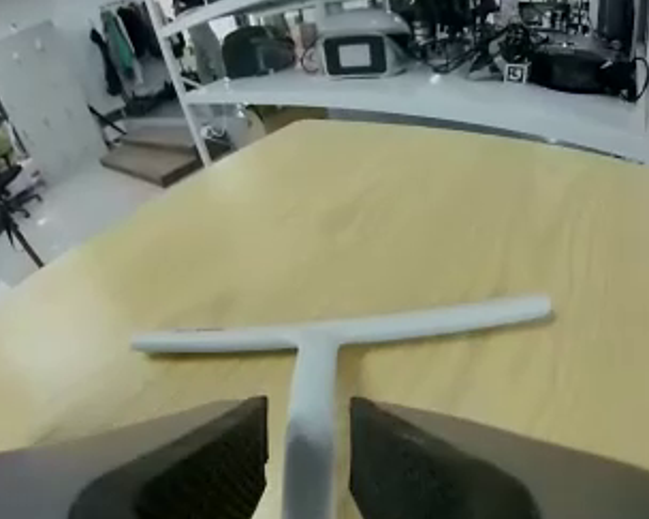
depth at the spot at <20, 210> - 103.5 in
3D distance between the spot at <289, 208> and the spot at <267, 295> - 4.4 in
nearer of the spot at <18, 206> and the spot at <267, 295> - the spot at <267, 295>
